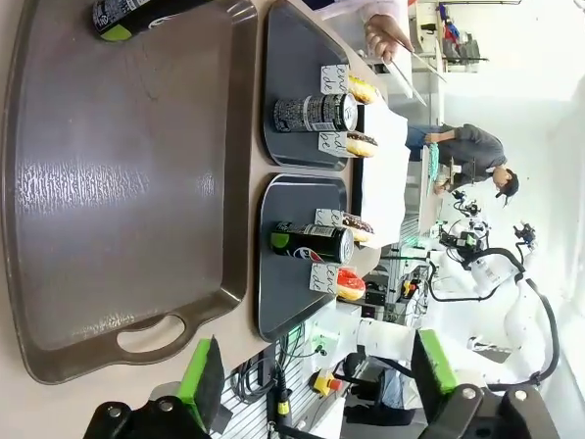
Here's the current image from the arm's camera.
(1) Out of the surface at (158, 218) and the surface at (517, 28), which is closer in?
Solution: The surface at (158, 218).
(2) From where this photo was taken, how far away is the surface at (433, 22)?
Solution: Roughly 3.96 meters from the viewpoint.
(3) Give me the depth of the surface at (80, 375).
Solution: Its depth is about 0.24 meters.
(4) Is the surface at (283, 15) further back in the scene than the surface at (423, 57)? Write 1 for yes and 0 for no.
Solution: 0
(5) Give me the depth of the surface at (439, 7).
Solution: Roughly 4.14 meters.
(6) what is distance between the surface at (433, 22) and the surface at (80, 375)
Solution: Straight line: 5.06 meters.
